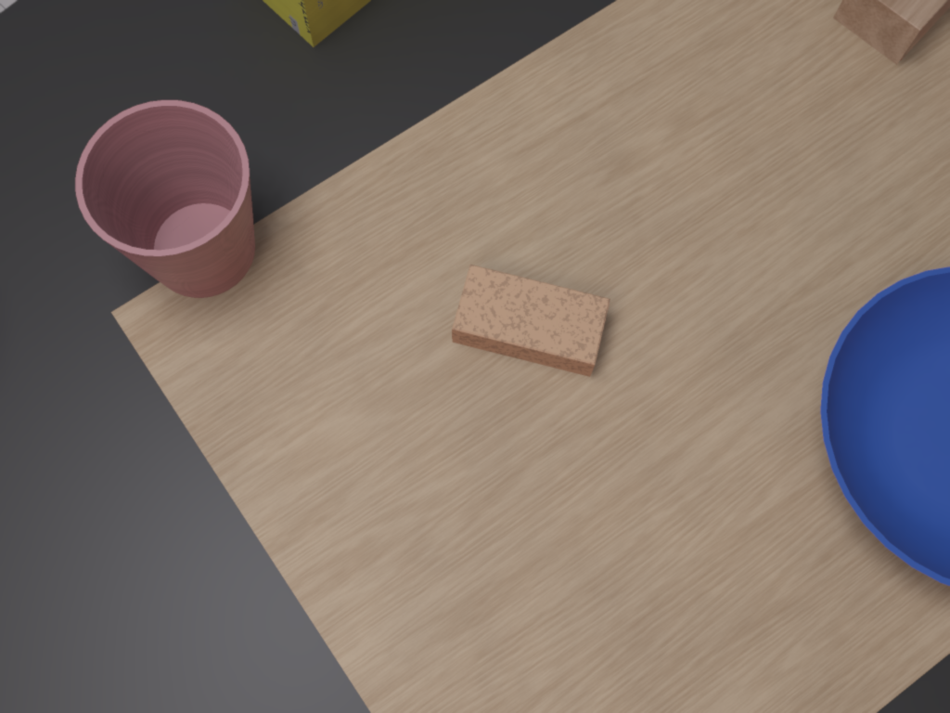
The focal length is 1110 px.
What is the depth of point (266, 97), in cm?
62.9
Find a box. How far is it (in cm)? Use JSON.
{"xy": [530, 320], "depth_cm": 56.4}
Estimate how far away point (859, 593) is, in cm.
54.8
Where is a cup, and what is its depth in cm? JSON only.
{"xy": [172, 195], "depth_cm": 58.8}
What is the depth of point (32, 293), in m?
0.59
